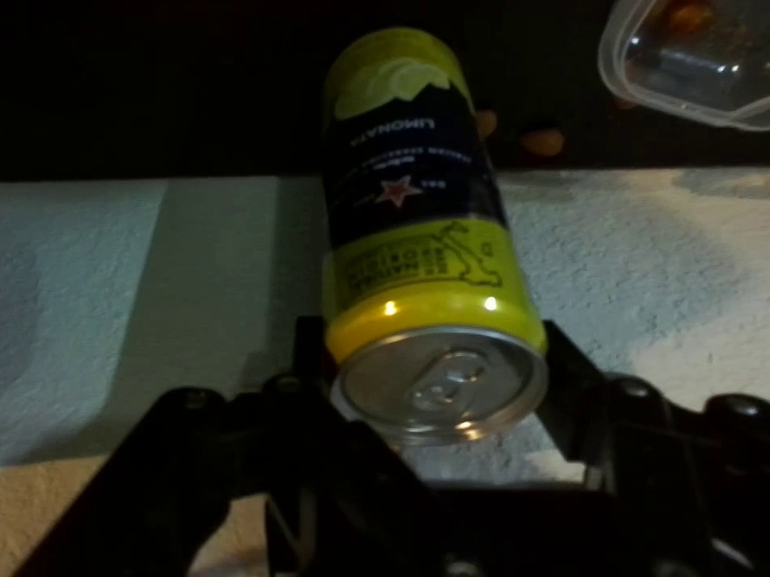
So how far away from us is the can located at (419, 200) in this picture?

15.1 cm

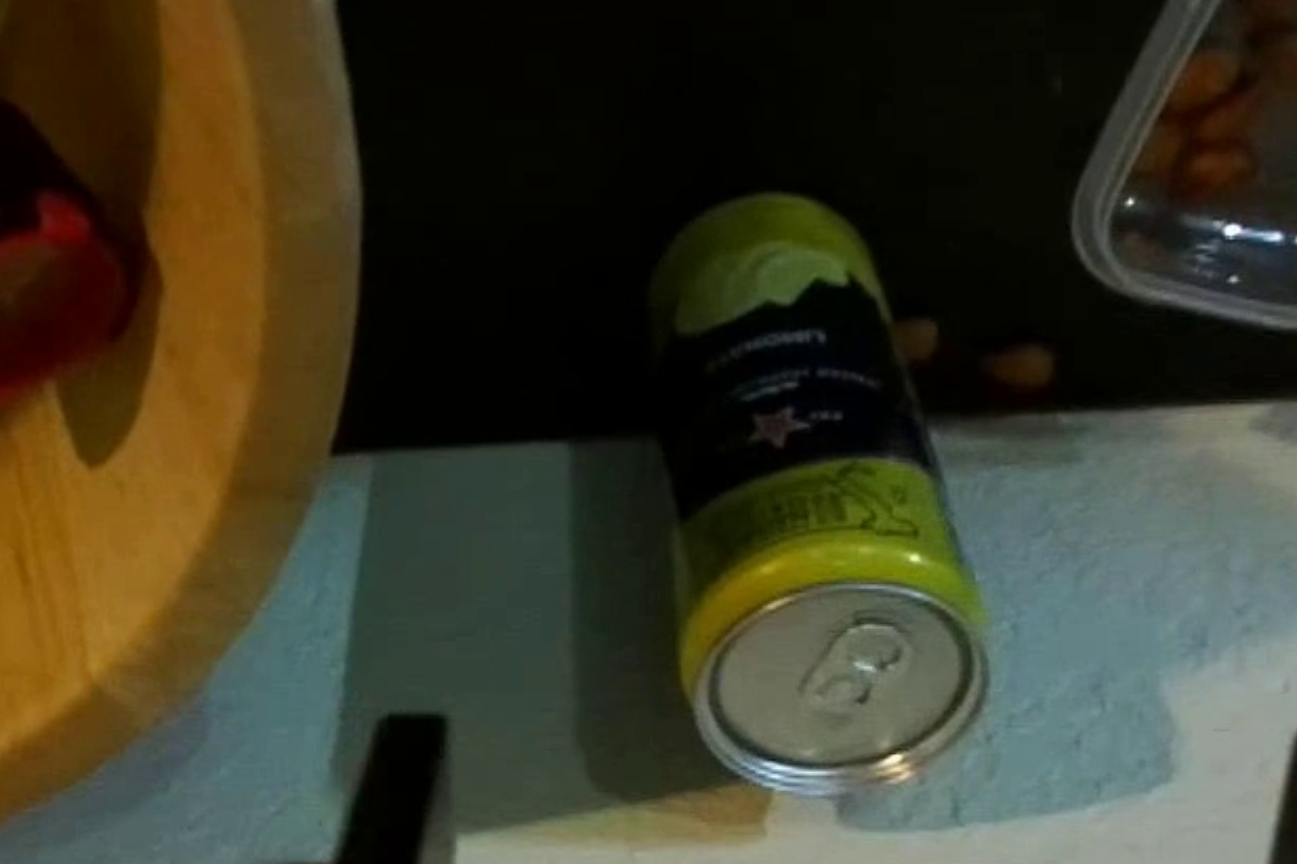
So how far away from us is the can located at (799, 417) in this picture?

29.6 cm

